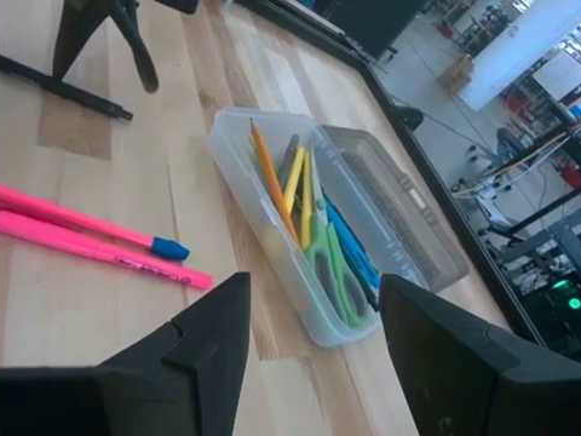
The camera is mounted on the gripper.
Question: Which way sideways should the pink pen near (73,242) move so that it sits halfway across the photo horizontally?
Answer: right

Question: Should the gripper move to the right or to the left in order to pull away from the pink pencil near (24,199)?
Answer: right

